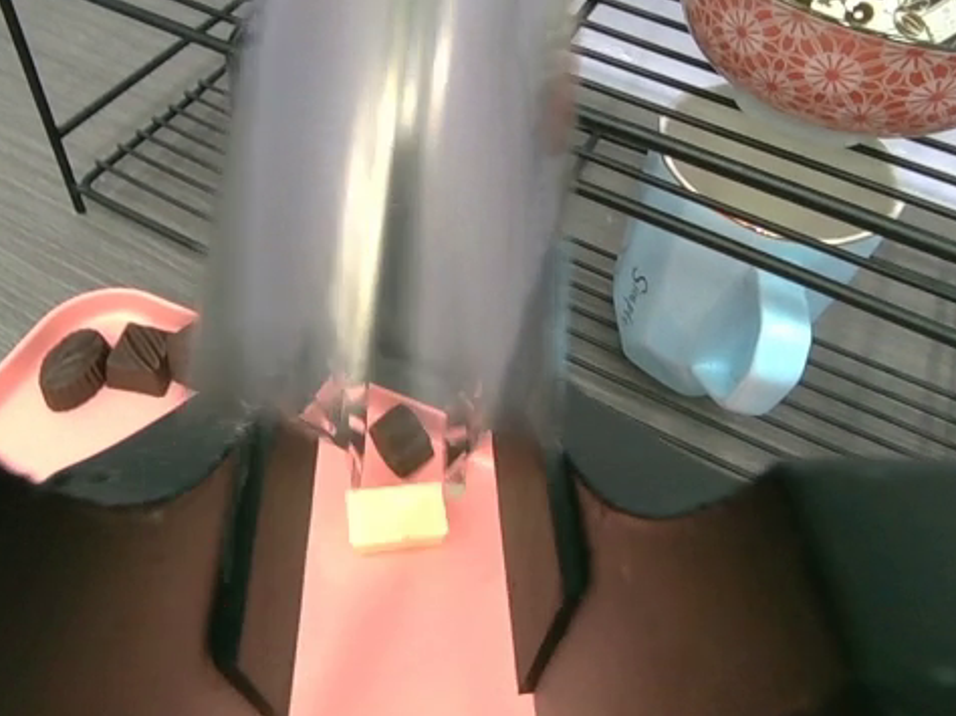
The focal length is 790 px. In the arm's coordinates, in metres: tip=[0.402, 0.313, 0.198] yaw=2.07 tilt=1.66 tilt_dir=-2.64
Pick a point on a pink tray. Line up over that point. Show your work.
Pink tray: at (406, 630)
Where the gripper would land: (405, 346)
Offset right in the picture: about 0.006 m
Offset up in the picture: about 0.008 m (as if seen from straight overhead; perspective puts the point's pixel below the landing spot)
Picture right, in the arm's axes = (cos(yaw), sin(yaw)) = (cos(2.07), sin(2.07)) = (-0.479, 0.878)
Picture up, in the arm's axes = (-sin(yaw), cos(yaw)) = (-0.878, -0.479)
Move = offset right * picture right + offset up * picture up = 0.006 * (-0.479, 0.878) + 0.008 * (-0.878, -0.479) = (-0.010, 0.001) m
Target = tip + move = (0.402, 0.313) + (-0.010, 0.001) = (0.392, 0.314) m
Distance to move = sqrt((-0.010)^2 + 0.001^2) = 0.010 m
Lined up to begin with (within 0.02 m)? 0.010 < 0.02, so yes
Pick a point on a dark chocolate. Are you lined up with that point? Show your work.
Dark chocolate: at (75, 368)
Where the gripper would land: (405, 346)
Offset right in the picture: about -0.134 m
Offset up in the picture: about 0.103 m (as if seen from straight overhead; perspective puts the point's pixel below the landing spot)
Picture right, in the arm's axes = (cos(yaw), sin(yaw)) = (cos(2.07), sin(2.07)) = (-0.479, 0.878)
Picture up, in the arm's axes = (-sin(yaw), cos(yaw)) = (-0.878, -0.479)
Move = offset right * picture right + offset up * picture up = -0.134 * (-0.479, 0.878) + 0.103 * (-0.878, -0.479) = (-0.026, -0.167) m
Target = tip + move = (0.402, 0.313) + (-0.026, -0.167) = (0.376, 0.146) m
Distance to move = sqrt((-0.026)^2 + (-0.167)^2) = 0.169 m
Lined up (within 0.02 m)? 0.169 >= 0.02, so no
